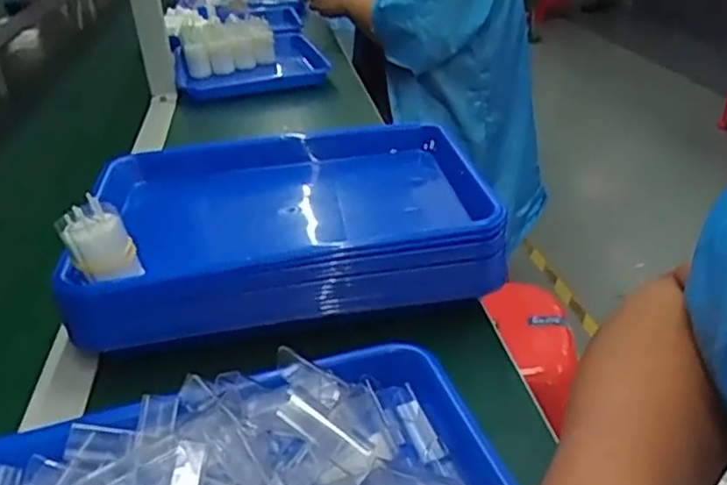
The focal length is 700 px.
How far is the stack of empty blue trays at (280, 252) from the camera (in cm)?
61.3
